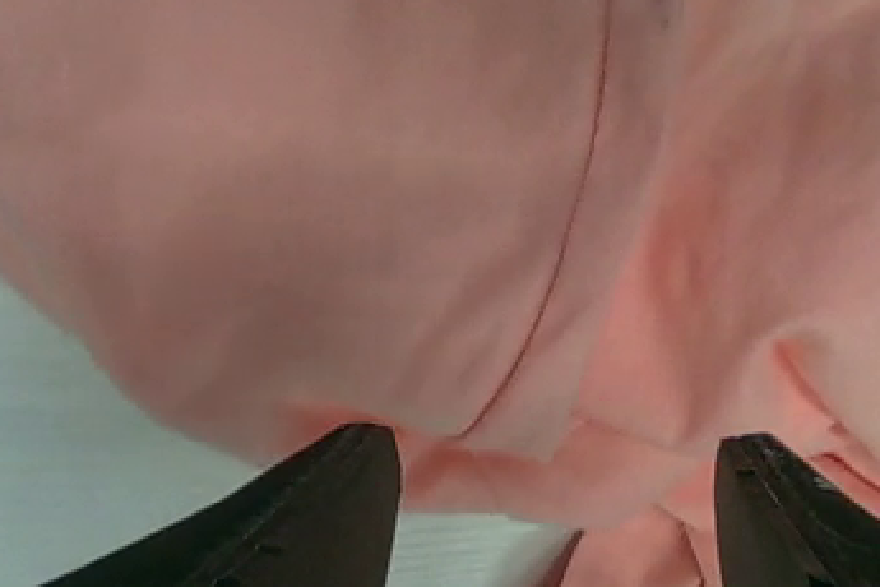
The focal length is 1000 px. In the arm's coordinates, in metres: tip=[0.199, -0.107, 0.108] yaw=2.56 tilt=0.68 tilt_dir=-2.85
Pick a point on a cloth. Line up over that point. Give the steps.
Cloth: pixel (575, 95)
Going straight down, the gripper lands at: (444, 339)
Gap right in the image ≈ 0.029 m
Gap up in the image ≈ 0.043 m
Image right, in the arm's axes = (cos(yaw), sin(yaw)) = (cos(2.56), sin(2.56)) = (-0.836, 0.549)
Image up, in the arm's axes = (-sin(yaw), cos(yaw)) = (-0.549, -0.836)
Move = gap right * image right + gap up * image up = 0.029 * (-0.836, 0.549) + 0.043 * (-0.549, -0.836) = (-0.048, -0.020) m
New position = tip + move = (0.199, -0.107) + (-0.048, -0.020) = (0.151, -0.127) m
Length of the move = sqrt((-0.048)^2 + (-0.020)^2) = 0.052 m
Lined up already (within 0.02 m)? 0.052 >= 0.02, so no
